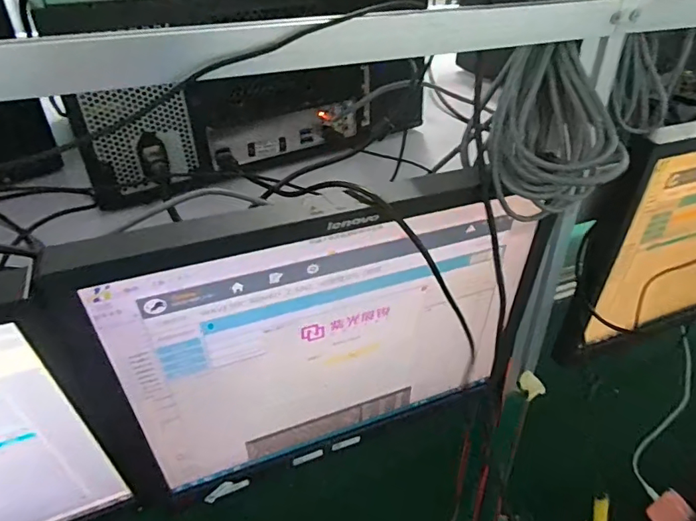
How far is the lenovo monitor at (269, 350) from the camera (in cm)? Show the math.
Opposite edges: (71, 367), (496, 278)
Physical span ≈ 35.6 cm
Span in pixels = √((496 - 71)² + (367 - 278)²) = 434 px
Focal length ≈ 480 px
Depth = focal length × physical span / span in pixels = 480 × 35.6 / 434 = 39.4 cm
